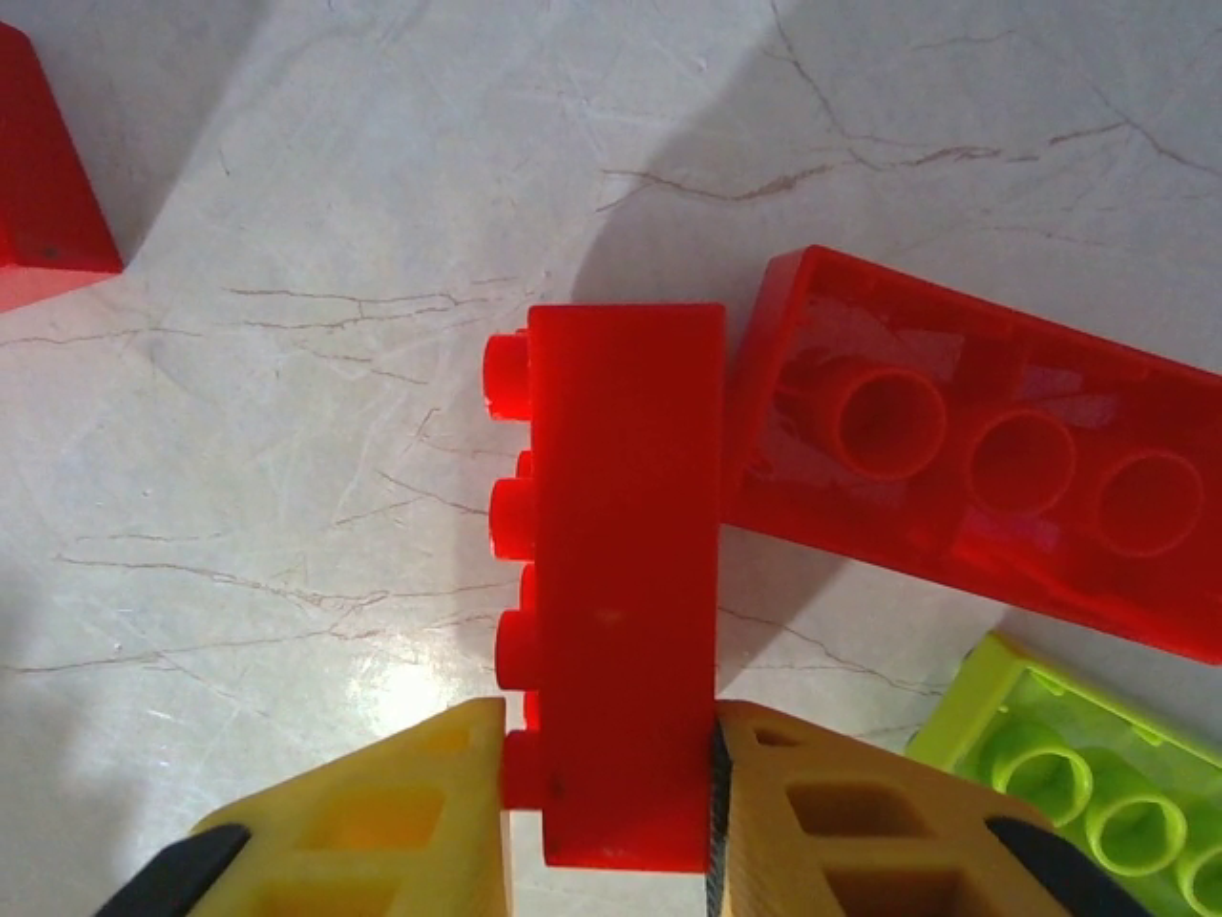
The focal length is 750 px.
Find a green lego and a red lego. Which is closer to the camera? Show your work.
Green lego: pixel (1127, 788), depth ≈ 10.5 cm
Red lego: pixel (613, 497), depth ≈ 7.6 cm
Compare the depths: 7.6 < 10.5
Answer: red lego
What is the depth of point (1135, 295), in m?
0.10
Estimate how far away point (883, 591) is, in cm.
11.1
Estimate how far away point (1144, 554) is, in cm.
8.6
